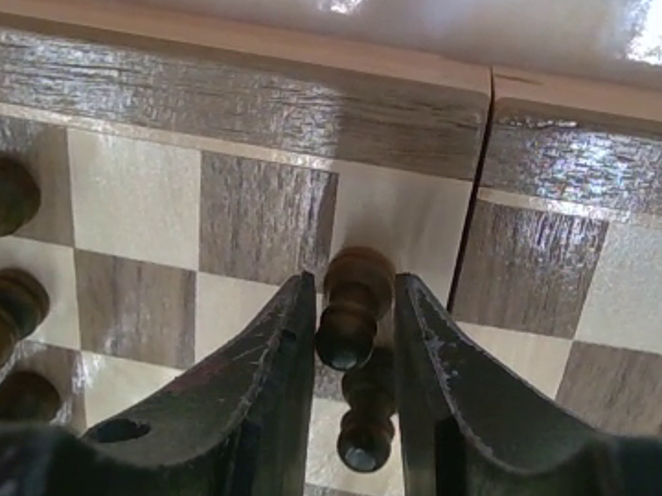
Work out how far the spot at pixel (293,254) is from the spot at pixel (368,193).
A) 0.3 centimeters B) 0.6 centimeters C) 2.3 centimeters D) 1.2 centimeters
C
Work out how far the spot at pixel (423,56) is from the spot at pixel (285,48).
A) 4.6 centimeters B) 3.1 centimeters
B
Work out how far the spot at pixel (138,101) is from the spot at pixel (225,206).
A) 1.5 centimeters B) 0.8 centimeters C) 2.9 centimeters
C
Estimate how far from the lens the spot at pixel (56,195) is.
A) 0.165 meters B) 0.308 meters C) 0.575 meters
A
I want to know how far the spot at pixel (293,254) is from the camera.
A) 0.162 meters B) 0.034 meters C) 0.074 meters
A
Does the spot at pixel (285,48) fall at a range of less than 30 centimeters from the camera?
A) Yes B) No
A
